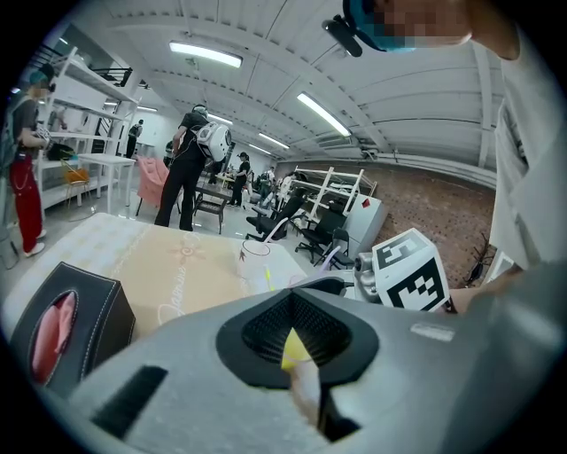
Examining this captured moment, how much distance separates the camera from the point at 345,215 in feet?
8.591

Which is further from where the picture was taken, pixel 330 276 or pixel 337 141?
pixel 337 141

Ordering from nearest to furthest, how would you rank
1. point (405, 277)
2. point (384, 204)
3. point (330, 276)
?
point (405, 277), point (330, 276), point (384, 204)

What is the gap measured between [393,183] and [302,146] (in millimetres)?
3386

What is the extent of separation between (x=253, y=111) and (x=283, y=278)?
4.664m

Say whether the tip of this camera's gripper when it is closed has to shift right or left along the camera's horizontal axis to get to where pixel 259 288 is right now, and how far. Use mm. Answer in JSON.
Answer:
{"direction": "left", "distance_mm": 85}

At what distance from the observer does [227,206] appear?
349.5 cm

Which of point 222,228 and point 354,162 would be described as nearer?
point 222,228

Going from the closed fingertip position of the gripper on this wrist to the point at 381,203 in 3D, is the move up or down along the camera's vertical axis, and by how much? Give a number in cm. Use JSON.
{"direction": "up", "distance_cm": 43.9}

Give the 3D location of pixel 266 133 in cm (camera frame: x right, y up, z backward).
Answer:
(-81.0, 343.3, -442.4)

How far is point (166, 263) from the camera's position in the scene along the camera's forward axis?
262mm

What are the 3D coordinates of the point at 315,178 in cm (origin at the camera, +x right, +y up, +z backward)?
(98.3, 163.4, -452.6)

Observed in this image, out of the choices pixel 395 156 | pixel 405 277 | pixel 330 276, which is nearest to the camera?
pixel 405 277

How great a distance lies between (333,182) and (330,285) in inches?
163.14

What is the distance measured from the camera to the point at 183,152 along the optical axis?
1084mm

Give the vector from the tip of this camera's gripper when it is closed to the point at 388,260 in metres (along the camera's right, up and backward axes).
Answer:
(0.100, 0.016, -0.012)

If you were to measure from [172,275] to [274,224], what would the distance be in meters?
1.581

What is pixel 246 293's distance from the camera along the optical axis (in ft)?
1.003

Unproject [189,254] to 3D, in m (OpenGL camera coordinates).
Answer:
(-0.285, -0.084, -0.333)

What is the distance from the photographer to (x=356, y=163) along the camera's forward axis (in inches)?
129.29

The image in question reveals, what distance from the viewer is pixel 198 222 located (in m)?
2.042

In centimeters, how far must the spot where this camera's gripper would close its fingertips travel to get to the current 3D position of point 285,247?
245.5

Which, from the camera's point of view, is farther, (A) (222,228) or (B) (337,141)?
(B) (337,141)

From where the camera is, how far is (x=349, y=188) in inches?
111.37

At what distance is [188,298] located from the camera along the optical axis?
0.714ft

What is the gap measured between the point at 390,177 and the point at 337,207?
4.639 ft

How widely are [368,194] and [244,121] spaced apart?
484.4cm
